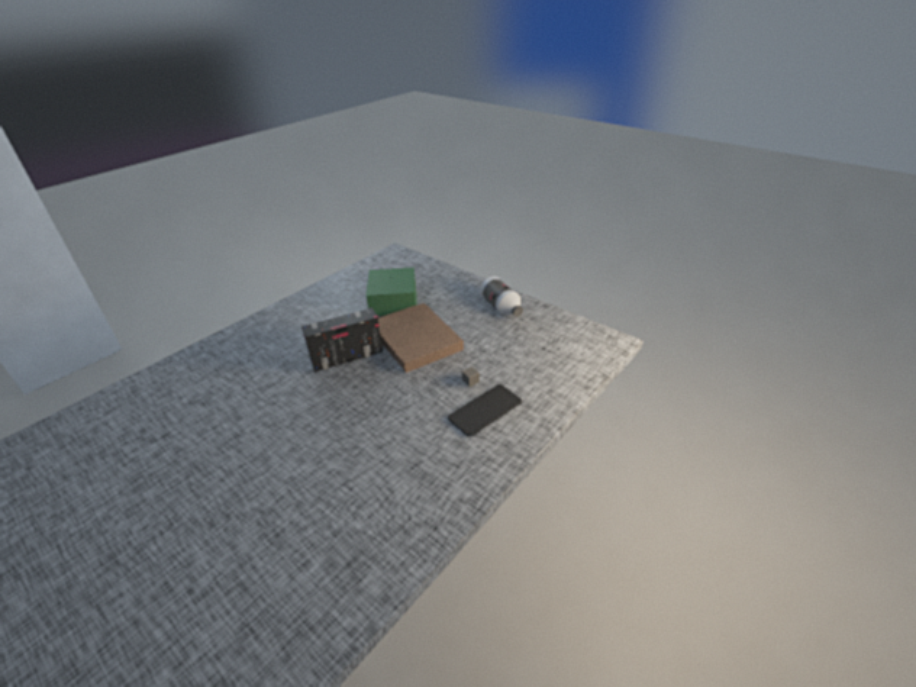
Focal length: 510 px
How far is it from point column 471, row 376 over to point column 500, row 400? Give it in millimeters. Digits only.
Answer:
88
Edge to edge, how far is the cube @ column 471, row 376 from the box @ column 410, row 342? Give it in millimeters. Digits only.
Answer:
93
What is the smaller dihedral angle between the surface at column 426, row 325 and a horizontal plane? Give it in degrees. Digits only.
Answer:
0
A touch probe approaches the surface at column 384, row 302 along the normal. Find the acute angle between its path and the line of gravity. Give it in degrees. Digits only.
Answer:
89
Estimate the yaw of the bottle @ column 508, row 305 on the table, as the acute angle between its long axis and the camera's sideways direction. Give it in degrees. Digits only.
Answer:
62
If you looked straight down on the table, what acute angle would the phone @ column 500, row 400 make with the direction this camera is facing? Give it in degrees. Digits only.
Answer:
51
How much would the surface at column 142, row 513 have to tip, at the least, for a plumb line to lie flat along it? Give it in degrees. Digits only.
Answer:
90
